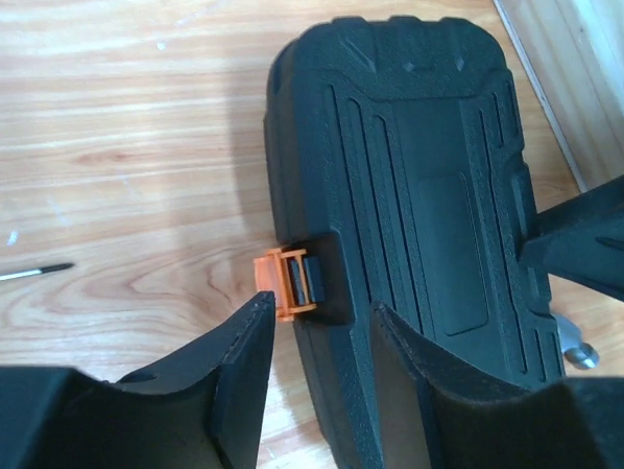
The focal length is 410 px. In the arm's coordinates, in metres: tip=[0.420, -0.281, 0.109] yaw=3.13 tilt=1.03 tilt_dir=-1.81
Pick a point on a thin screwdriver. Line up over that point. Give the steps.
Thin screwdriver: at (50, 268)
Spot straight below the gripper: (285, 303)
Gap right in the image: about -0.108 m
Gap up in the image: about 0.014 m
Image right, in the arm's axes = (cos(yaw), sin(yaw)) = (cos(3.13), sin(3.13)) = (-1.000, 0.012)
Image up, in the arm's axes = (-sin(yaw), cos(yaw)) = (-0.012, -1.000)
Move = gap right * image right + gap up * image up = -0.108 * (-1.000, 0.012) + 0.014 * (-0.012, -1.000) = (0.108, -0.015) m
Target = tip + move = (0.420, -0.281) + (0.108, -0.015) = (0.528, -0.296) m
Distance to move = sqrt(0.108^2 + (-0.015)^2) = 0.109 m
Already lined up (within 0.02 m)? 0.109 >= 0.02, so no
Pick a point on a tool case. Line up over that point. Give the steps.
Tool case: at (401, 185)
Spot straight below the gripper: (285, 303)
Gap right in the image: about 0.049 m
Gap up in the image: about 0.059 m
Image right, in the arm's axes = (cos(yaw), sin(yaw)) = (cos(3.13), sin(3.13)) = (-1.000, 0.012)
Image up, in the arm's axes = (-sin(yaw), cos(yaw)) = (-0.012, -1.000)
Move = gap right * image right + gap up * image up = 0.049 * (-1.000, 0.012) + 0.059 * (-0.012, -1.000) = (-0.050, -0.058) m
Target = tip + move = (0.420, -0.281) + (-0.050, -0.058) = (0.370, -0.339) m
Distance to move = sqrt((-0.050)^2 + (-0.058)^2) = 0.077 m
Already lined up (within 0.02 m)? 0.077 >= 0.02, so no
